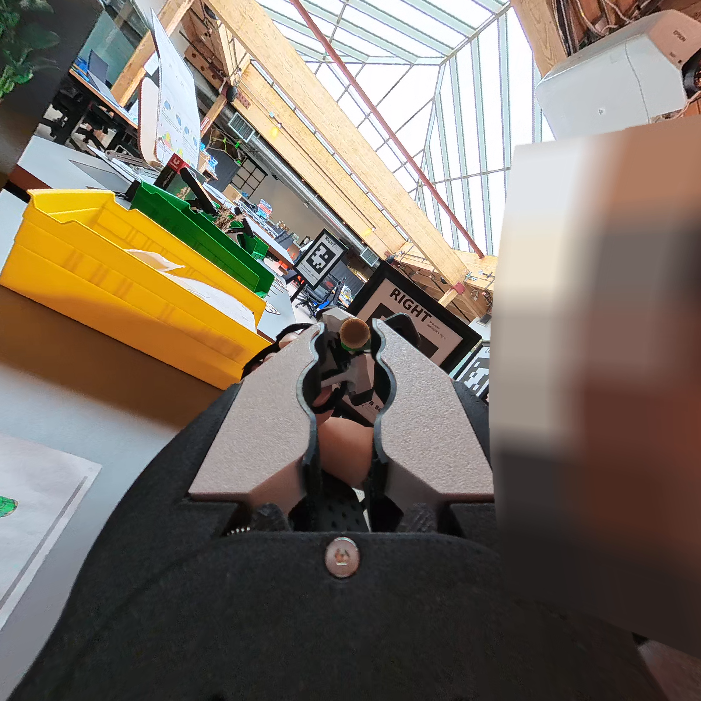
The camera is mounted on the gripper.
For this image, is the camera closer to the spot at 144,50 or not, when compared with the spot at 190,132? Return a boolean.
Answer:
false
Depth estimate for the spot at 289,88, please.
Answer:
486.1 centimetres
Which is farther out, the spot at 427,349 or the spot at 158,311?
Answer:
the spot at 427,349
